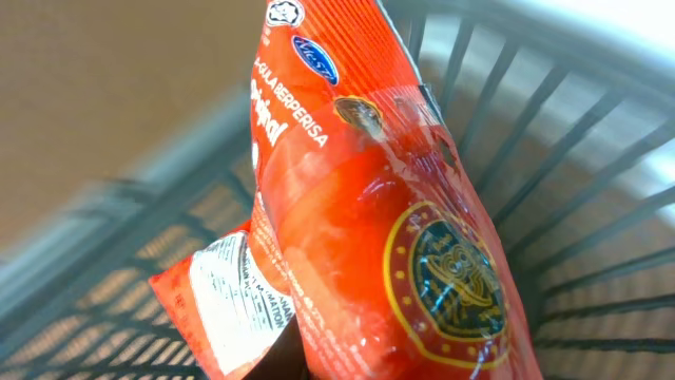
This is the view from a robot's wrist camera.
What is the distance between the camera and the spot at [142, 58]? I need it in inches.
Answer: 11.9
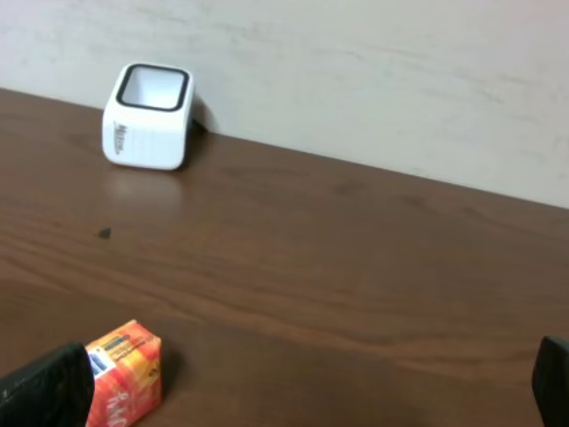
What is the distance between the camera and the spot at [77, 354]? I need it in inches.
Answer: 3.6
